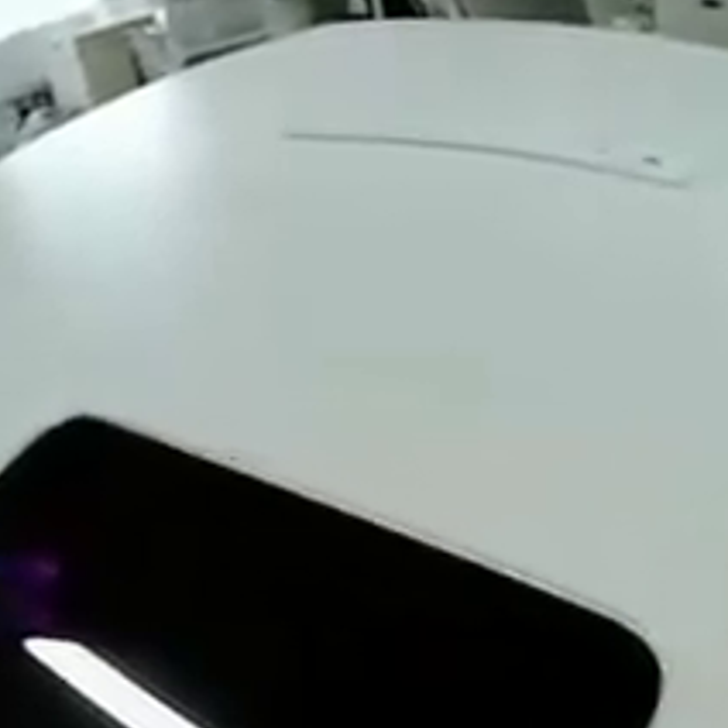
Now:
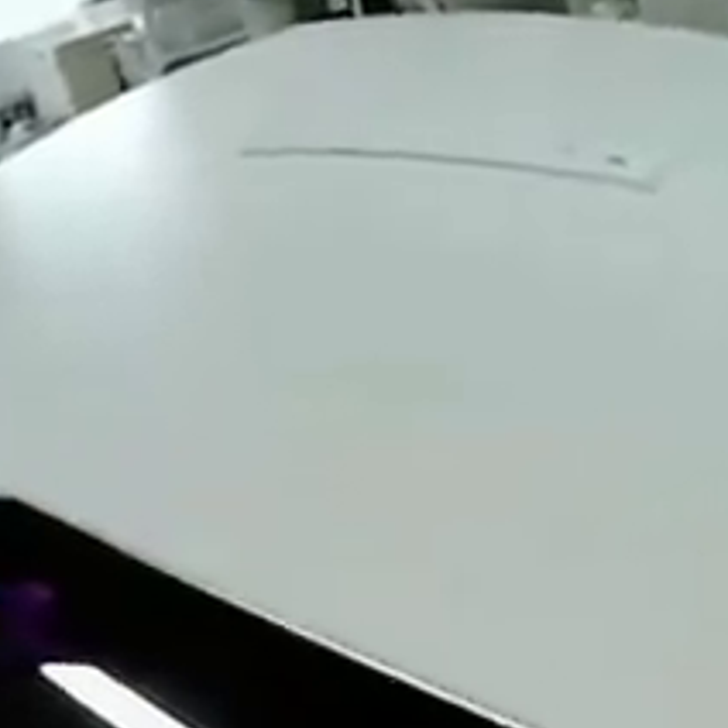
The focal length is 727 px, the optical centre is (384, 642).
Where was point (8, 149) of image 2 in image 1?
[26, 136]
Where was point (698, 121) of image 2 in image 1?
[719, 132]
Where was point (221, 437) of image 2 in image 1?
[268, 388]
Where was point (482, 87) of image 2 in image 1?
[511, 90]
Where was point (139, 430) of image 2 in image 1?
[185, 380]
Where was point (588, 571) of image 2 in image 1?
[626, 517]
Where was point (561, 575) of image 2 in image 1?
[601, 519]
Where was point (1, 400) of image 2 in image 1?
[41, 352]
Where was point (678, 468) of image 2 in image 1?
[706, 433]
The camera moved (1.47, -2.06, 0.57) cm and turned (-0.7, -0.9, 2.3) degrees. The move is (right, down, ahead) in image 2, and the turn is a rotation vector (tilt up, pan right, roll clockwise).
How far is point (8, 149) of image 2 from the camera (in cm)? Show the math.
Match in image 1: (26, 136)
Lens distortion: too large to triangulate
Depth by eye ≈ 337.4 cm
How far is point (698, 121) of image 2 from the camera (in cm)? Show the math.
Match in image 1: (719, 132)
Lens distortion: too large to triangulate
Depth by eye ≈ 36.9 cm
